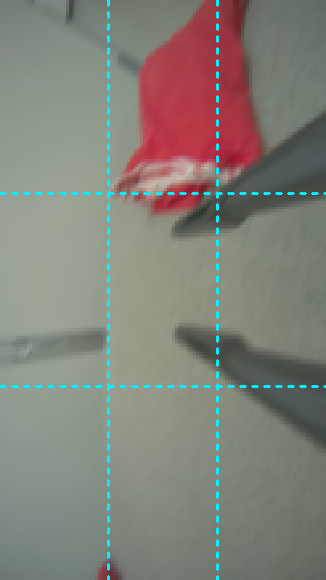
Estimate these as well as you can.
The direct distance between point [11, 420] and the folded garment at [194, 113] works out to 82 centimetres.
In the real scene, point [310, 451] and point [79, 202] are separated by 76 centimetres, point to point.
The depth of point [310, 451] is 15 centimetres.
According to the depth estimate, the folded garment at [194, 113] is 20 centimetres from the camera.
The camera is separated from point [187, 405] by 24 centimetres.
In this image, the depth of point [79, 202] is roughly 70 centimetres.
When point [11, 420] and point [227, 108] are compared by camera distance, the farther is point [11, 420].
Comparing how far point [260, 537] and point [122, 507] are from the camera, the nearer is point [260, 537].
